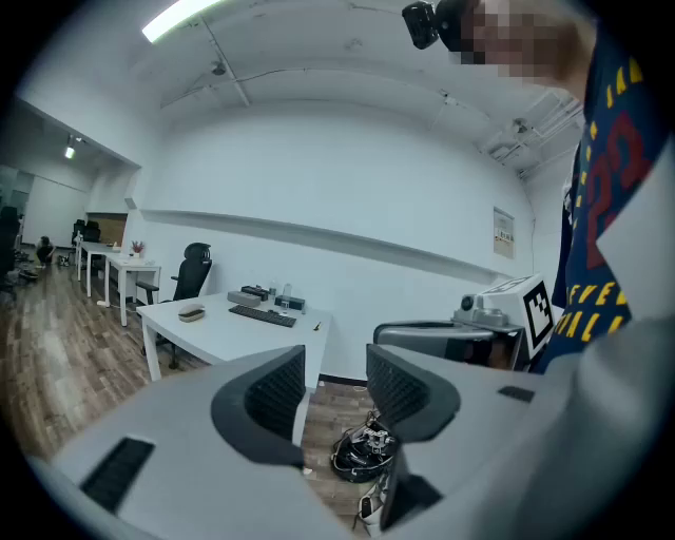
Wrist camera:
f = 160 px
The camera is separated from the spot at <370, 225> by 1.31m.
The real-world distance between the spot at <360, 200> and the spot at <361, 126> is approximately 0.92m.
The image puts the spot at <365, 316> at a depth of 1.43m.
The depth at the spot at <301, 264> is 1.46m.
